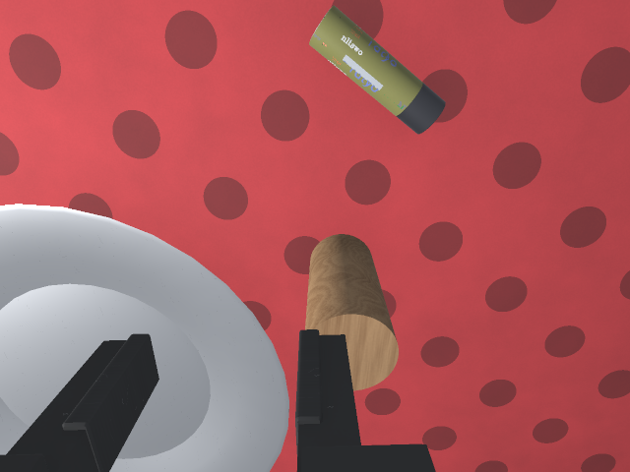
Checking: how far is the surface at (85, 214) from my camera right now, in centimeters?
Around 18.1 cm.

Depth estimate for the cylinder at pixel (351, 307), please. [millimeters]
Around 136 mm.

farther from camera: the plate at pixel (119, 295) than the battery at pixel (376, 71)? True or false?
True.

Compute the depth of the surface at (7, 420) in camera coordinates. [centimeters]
Around 25.5 cm.

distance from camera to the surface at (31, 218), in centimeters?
Around 18.4 cm.

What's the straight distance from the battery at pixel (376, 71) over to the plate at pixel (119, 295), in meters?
Around 0.188 m.

